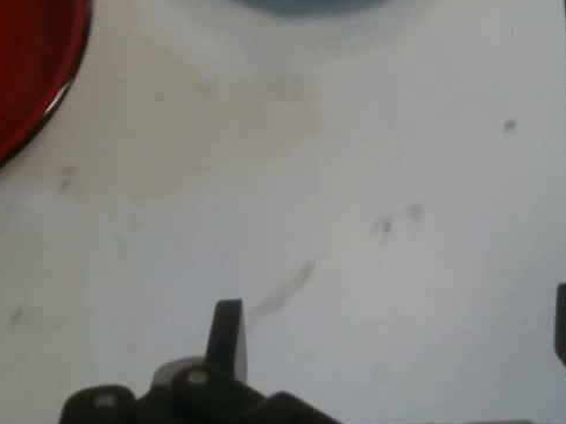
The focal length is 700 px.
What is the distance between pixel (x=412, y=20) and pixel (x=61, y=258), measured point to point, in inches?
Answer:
About 10.2 in.
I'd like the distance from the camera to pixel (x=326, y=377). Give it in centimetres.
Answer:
About 37.7 cm.
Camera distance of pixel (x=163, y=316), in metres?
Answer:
About 0.365 m.
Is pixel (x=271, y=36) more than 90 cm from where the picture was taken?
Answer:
No.
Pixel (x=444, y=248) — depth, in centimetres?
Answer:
About 41.1 cm.
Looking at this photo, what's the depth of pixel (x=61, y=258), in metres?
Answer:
About 0.361 m.
